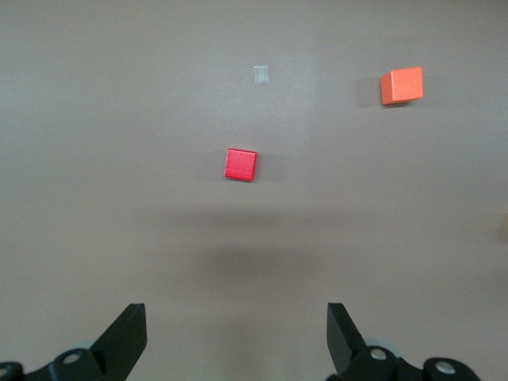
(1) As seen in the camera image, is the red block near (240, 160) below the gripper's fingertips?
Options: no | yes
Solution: no
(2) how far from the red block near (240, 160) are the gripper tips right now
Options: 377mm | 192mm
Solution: 377mm
